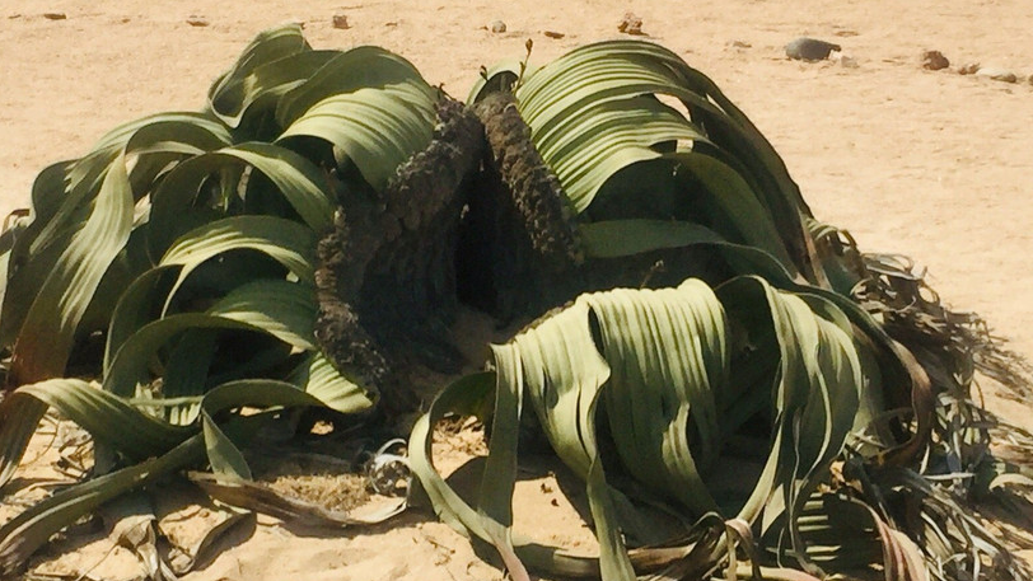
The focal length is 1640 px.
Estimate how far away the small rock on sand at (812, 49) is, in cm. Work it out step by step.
Edge pixels: (787, 44), (839, 51)
True span ≈ 19.0 cm
Apparent span = √((839 - 787)² + (51 - 44)²) = 52 px
Distance = focal length · true span / apparent span = 1640 · 19.0 / 52 = 599.2 cm
